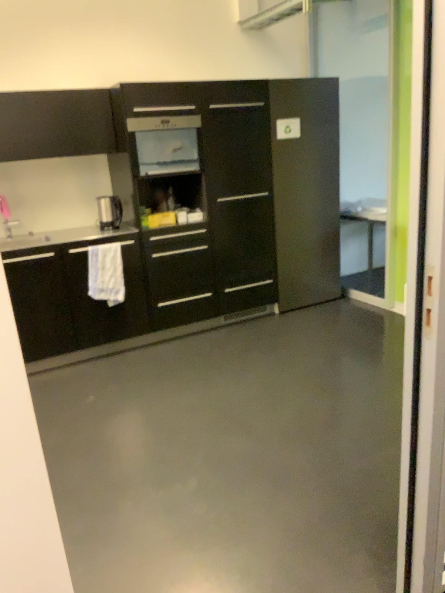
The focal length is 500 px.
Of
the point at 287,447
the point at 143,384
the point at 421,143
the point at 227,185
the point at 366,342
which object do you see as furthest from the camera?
the point at 227,185

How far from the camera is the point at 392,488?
6.73ft

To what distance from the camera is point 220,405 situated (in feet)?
9.32

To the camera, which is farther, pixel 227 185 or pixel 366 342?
pixel 227 185

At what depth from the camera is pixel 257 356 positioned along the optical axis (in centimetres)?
344

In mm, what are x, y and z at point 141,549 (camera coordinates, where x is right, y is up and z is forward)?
(-300, -969, 1862)

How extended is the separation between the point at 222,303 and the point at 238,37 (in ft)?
7.41

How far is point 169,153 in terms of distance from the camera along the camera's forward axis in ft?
11.6

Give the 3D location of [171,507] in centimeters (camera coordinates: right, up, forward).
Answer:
(-21, -90, 206)

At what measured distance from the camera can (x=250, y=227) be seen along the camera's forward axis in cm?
399

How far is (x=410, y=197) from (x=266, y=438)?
5.33ft

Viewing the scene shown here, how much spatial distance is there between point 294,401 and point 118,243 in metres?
1.64

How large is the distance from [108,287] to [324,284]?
1.94 m

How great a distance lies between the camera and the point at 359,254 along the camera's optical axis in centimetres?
452

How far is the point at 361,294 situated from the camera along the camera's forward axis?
14.3 feet

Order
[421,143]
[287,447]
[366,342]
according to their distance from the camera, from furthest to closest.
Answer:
[366,342] > [287,447] > [421,143]

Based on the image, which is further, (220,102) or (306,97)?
(306,97)

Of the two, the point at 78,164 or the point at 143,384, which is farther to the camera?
the point at 78,164

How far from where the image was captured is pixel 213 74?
163 inches

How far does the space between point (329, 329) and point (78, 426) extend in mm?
2001

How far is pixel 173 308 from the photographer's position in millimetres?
3850

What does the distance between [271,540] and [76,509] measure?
828 millimetres

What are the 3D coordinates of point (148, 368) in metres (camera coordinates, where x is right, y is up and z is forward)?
(-0.50, -0.53, 3.38)
